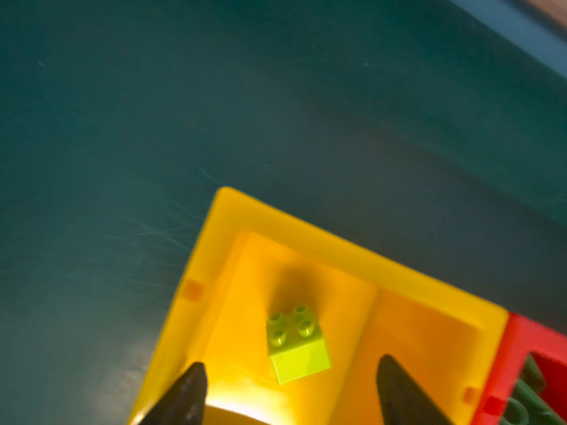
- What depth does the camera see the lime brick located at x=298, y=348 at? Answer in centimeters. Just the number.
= 12.6
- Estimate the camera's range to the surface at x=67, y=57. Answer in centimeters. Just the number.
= 15.4
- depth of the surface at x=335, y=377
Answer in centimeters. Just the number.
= 16.4
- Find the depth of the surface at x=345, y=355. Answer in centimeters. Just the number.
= 16.4
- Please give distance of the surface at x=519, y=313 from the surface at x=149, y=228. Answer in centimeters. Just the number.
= 28.0
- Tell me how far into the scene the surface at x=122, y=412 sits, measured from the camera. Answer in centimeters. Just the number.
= 15.6
